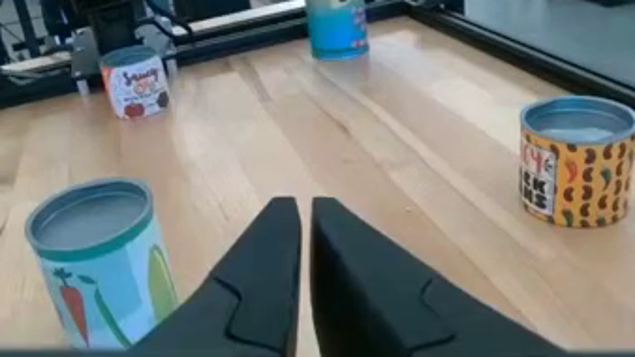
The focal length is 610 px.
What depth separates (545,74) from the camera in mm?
573

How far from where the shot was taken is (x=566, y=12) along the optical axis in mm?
3433

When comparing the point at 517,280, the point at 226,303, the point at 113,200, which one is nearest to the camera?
the point at 226,303

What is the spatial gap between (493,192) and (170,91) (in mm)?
376

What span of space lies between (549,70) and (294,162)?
0.837ft

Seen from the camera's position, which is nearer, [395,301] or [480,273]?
[395,301]

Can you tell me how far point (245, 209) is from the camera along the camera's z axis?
17.30 inches

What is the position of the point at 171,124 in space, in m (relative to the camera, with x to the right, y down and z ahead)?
(-0.142, -0.052, 0.581)

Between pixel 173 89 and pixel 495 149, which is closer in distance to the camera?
pixel 495 149

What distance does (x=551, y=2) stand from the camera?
360.2cm

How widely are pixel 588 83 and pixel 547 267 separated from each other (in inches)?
9.38

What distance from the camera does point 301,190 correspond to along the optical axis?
0.455m

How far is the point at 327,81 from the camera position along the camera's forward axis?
0.631 metres

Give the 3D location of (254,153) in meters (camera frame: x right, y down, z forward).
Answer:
(-0.054, -0.022, 0.513)

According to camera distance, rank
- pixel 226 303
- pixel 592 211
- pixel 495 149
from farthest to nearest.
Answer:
pixel 495 149
pixel 592 211
pixel 226 303

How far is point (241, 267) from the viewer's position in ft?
0.251

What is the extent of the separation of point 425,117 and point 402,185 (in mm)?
110

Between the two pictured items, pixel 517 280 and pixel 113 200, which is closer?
pixel 113 200

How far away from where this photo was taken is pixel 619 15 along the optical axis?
3.290 meters

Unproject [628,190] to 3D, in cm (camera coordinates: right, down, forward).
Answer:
(18.5, 0.6, 38.8)

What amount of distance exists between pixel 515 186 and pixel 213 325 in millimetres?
395

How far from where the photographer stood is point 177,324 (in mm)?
63

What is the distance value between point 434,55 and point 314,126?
0.192 m
